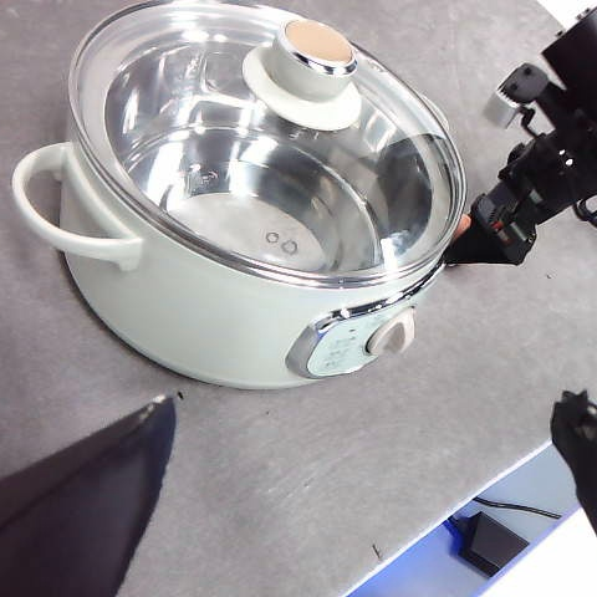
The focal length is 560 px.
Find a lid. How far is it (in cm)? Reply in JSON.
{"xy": [273, 149], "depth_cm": 44.8}
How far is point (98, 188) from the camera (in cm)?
27.5
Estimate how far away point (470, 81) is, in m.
0.78
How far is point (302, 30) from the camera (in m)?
0.30
